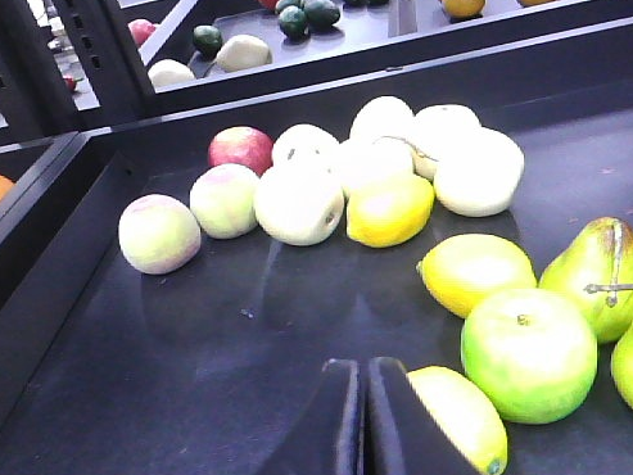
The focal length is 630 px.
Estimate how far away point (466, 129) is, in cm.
63.2
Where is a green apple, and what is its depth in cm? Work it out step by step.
Location: (528, 342)
Endpoints: (461, 356), (596, 356)
Size in pixels = 596 − 461 = 135 px
Real size ≈ 7.7 cm
Distance from the camera = focal length × real size / size in pixels = 630 × 7.7 / 135 = 35.9 cm
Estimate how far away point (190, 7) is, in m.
1.381
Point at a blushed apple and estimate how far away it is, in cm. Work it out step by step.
Location: (159, 233)
Endpoints: (136, 199), (177, 267)
Size in pixels = √((177 − 136)² + (267 − 199)²) = 79 px
Real size ≈ 7.7 cm
Distance from the camera = focal length × real size / size in pixels = 630 × 7.7 / 79 = 61.4 cm
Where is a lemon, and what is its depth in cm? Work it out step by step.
Location: (456, 403)
Endpoints: (428, 367), (505, 465)
Size in pixels = √((505 − 428)² + (465 − 367)²) = 125 px
Real size ≈ 7.0 cm
Distance from the camera = focal length × real size / size in pixels = 630 × 7.0 / 125 = 35.3 cm
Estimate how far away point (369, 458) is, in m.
0.105
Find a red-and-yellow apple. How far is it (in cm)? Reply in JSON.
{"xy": [245, 145], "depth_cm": 70.7}
